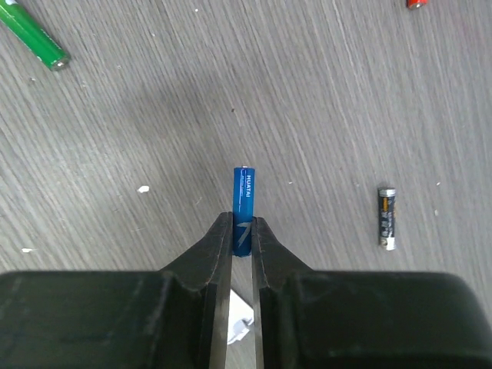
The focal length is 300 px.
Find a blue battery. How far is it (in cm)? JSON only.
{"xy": [243, 196], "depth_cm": 14.0}
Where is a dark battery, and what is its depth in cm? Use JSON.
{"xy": [387, 194], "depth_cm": 19.4}
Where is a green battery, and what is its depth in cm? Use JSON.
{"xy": [14, 15], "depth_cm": 12.4}
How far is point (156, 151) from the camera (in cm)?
15.6
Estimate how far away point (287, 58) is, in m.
0.170
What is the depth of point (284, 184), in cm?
18.0
